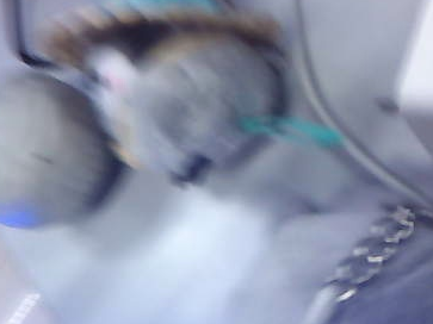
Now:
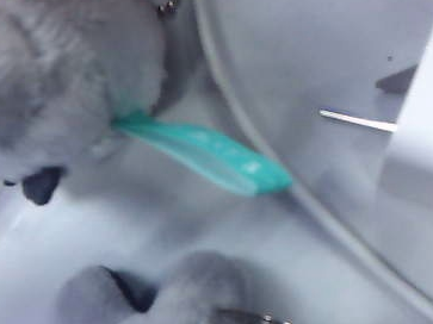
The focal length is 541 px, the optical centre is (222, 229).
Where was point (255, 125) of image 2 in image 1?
[343, 133]
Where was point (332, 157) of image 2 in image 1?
[399, 147]
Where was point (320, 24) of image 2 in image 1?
[385, 58]
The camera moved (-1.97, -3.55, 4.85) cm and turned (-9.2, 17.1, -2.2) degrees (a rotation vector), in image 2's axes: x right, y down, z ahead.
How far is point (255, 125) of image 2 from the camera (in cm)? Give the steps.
In image 1: (343, 133)
Lens distortion: small
Without the rotation = (343, 133) rotated by (9.2, -17.1, 2.2) degrees = (186, 44)
Parallax in y = 44 - 125 = -81 px
Pixels from centre = 44 - 229 = -185 px
Depth = (focal length * move down - pixels from centre * move ahead) / parallax = (541 * (-3.55) - (-185) * 4.85) / (-81) = (-1920.55 - (-897.25)) / (-81) = -1023.3 / (-81) = 12.6 cm
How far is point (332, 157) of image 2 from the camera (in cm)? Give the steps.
In image 1: (399, 147)
Lens distortion: small
Without the rotation = (399, 147) rotated by (9.2, -17.1, 2.2) degrees = (239, 65)
Parallax in x = 239 - 332 = -93 px
Pixels from centre = 239 - 222 = 17 px
Depth = (focal length * move right - pixels from centre * move ahead) / parallax = (541 * (-1.97) - 17 * 4.85) / (-93) = (-1065.77 - 82.45) / (-93) = -1148.22 / (-93) = 12.3 cm
